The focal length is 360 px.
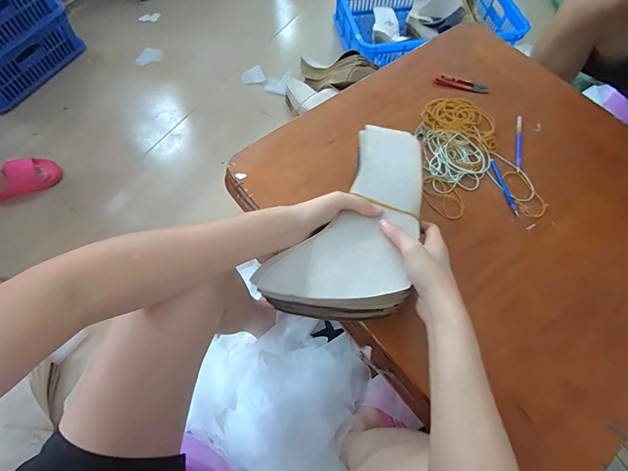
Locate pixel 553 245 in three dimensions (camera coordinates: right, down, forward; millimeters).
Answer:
(352, 14, 527)

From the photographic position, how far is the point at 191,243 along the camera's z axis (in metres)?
0.35

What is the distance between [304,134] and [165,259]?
0.34 meters

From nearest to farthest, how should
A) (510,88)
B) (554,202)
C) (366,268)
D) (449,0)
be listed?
(366,268)
(554,202)
(510,88)
(449,0)

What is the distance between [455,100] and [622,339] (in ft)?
1.44

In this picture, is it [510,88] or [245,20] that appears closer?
[510,88]

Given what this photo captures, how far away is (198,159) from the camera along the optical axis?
3.717 feet

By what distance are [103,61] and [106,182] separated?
51.5 cm

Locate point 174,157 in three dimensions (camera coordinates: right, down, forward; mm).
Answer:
(-431, -242, 1113)

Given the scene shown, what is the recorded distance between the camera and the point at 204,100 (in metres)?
1.21

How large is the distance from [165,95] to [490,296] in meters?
1.19

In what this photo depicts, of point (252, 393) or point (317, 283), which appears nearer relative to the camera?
point (317, 283)

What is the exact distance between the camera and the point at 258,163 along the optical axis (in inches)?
22.35

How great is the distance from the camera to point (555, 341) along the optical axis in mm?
460

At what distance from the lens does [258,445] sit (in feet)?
2.11

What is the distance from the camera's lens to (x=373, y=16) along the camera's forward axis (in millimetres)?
1367

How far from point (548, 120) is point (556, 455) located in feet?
1.72

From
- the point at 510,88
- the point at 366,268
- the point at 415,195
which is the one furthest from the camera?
the point at 510,88

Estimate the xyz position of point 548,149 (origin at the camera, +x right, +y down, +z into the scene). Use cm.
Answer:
(39.8, -14.5, 60.9)

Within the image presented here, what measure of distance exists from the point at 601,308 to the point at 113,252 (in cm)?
58.6

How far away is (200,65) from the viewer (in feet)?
4.18

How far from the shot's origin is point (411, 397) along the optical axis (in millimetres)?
426

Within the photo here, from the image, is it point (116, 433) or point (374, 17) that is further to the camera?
point (374, 17)
